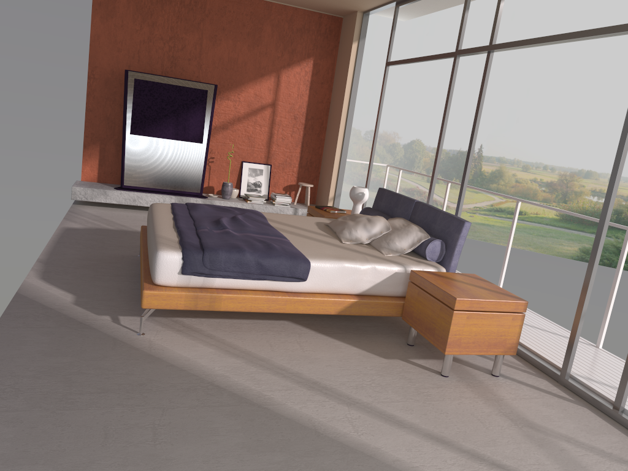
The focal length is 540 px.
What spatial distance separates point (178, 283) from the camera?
363cm

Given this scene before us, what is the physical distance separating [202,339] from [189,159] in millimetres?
4408

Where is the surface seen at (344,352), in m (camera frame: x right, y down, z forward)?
(0.21, 0.81, 3.77)

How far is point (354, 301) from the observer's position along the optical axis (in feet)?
13.1

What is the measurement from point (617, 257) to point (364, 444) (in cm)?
2269

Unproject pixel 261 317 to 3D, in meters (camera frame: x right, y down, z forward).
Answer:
(-0.41, 0.63, 4.20)

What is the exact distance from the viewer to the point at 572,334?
12.2 feet

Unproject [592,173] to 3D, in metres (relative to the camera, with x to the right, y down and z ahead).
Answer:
(11.22, -2.48, 21.90)

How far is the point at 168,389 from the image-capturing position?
2.94 m

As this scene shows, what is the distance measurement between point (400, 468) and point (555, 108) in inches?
889

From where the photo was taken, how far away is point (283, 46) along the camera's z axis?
804 cm

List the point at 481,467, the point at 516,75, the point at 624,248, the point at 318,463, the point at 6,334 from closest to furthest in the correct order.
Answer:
the point at 318,463, the point at 481,467, the point at 6,334, the point at 624,248, the point at 516,75

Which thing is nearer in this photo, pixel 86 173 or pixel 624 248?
pixel 624 248

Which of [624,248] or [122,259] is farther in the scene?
[122,259]

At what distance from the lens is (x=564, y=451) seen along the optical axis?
2906 millimetres

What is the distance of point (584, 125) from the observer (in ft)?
71.5

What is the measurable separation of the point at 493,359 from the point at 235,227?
7.34 feet

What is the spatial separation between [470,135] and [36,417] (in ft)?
75.5

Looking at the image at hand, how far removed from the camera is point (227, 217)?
475 centimetres

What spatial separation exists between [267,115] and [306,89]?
2.38ft

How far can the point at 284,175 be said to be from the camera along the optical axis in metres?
8.50

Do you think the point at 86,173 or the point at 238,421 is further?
the point at 86,173

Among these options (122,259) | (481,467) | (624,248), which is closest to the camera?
(481,467)
